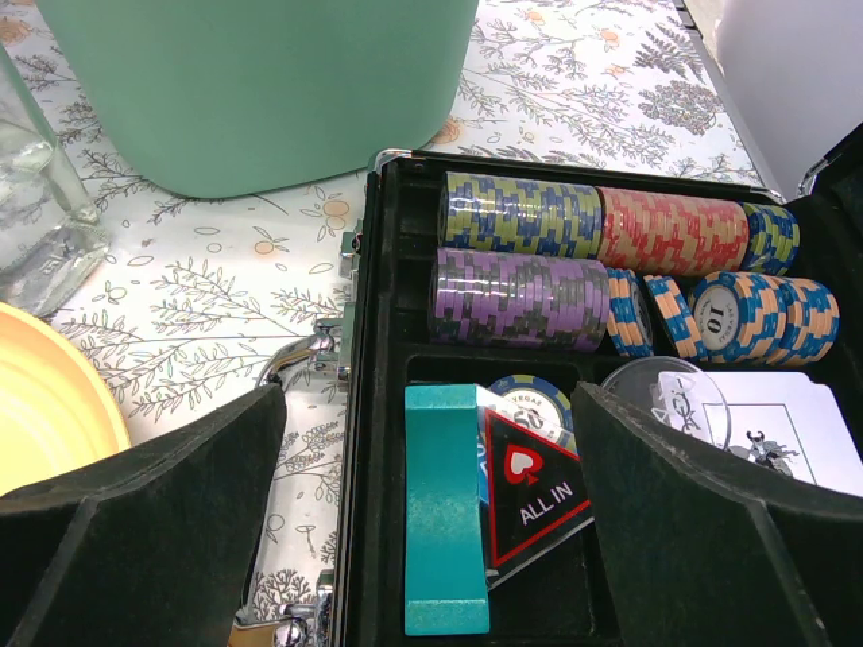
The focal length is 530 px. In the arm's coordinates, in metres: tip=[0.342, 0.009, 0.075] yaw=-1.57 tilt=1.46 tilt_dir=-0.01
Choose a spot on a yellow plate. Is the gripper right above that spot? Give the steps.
Yellow plate: pixel (61, 421)
Spot straight below the gripper: (415, 439)
Error right in the image ~ -0.123 m
Error up in the image ~ 0.007 m
Image right, in the arm's axes = (cos(yaw), sin(yaw)) = (cos(-1.57), sin(-1.57)) = (0.001, -1.000)
Image up, in the arm's axes = (-sin(yaw), cos(yaw)) = (1.000, 0.001)
Move = error right * image right + error up * image up = -0.123 * (0.001, -1.000) + 0.007 * (1.000, 0.001) = (0.007, 0.123) m
Goal = tip + move = (0.342, 0.009) + (0.007, 0.123) = (0.349, 0.132) m
Distance to move = sqrt(0.007**2 + 0.123**2) = 0.123 m
Lined up (within 0.02 m)? 0.123 >= 0.02, so no
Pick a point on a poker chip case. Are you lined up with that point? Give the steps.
Poker chip case: pixel (556, 603)
Spot straight below the gripper: (415, 439)
Error right in the image ~ 0.051 m
Error up in the image ~ -0.045 m
Image right, in the arm's axes = (cos(yaw), sin(yaw)) = (cos(-1.57), sin(-1.57)) = (0.001, -1.000)
Image up, in the arm's axes = (-sin(yaw), cos(yaw)) = (1.000, 0.001)
Move = error right * image right + error up * image up = 0.051 * (0.001, -1.000) + (-0.045) * (1.000, 0.001) = (-0.045, -0.051) m
Goal = tip + move = (0.342, 0.009) + (-0.045, -0.051) = (0.297, -0.042) m
Distance to move = sqrt((-0.045)**2 + (-0.051)**2) = 0.068 m
Lined up (within 0.02 m)? 0.068 >= 0.02, so no
